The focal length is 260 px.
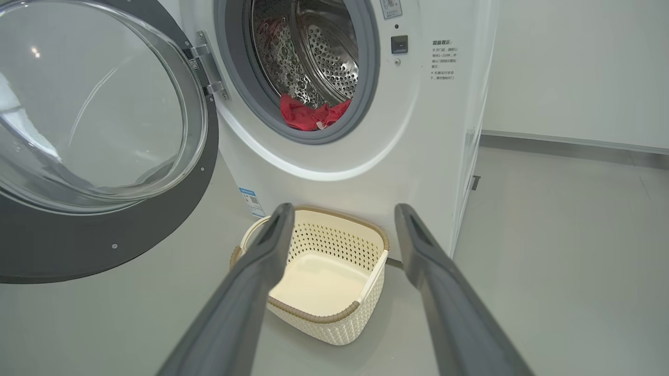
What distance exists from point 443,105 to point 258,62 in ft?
1.303

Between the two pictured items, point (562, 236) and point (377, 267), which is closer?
point (377, 267)

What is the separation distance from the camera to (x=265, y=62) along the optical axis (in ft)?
1.764

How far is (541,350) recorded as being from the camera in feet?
1.350

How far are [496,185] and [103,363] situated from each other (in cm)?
108.0

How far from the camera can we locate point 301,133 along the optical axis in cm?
51.0

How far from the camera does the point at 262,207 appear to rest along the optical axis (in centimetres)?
71.3

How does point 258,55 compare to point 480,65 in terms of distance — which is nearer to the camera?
point 480,65

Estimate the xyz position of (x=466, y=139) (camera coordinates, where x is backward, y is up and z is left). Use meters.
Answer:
(-0.368, 0.098, -0.191)

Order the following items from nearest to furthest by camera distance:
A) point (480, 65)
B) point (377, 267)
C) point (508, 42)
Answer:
point (480, 65) < point (377, 267) < point (508, 42)

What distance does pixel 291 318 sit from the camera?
46.8 centimetres

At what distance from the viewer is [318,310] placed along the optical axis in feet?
1.768

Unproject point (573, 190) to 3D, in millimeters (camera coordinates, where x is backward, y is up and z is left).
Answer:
(-686, 43, -659)

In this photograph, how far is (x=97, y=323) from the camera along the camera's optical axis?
1.949 ft

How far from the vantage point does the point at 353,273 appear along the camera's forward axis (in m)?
0.601

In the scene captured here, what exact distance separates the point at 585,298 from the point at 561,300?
0.142 feet

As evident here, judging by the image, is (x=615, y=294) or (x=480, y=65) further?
(x=615, y=294)

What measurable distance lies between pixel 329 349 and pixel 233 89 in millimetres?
550

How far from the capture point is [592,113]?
685 mm

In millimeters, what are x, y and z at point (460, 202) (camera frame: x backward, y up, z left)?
(-467, 8, -231)

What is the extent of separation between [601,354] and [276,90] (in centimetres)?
76.5

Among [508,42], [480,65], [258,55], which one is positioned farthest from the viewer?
[508,42]

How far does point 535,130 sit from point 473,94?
2.078ft
